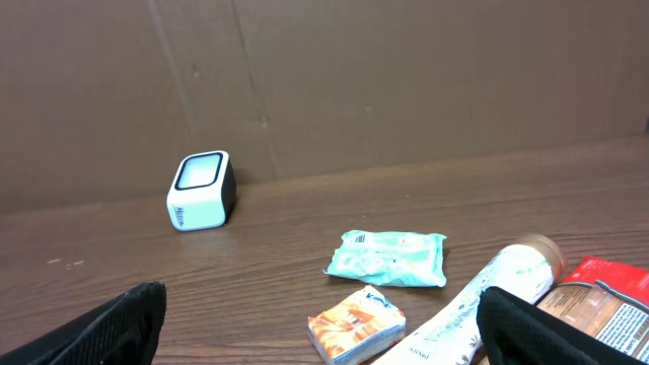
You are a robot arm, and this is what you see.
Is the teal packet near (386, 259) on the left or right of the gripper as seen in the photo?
right

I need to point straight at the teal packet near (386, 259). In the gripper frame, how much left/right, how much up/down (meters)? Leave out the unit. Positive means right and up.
0.068, -0.150

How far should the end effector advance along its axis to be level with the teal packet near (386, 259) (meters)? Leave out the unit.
0.214

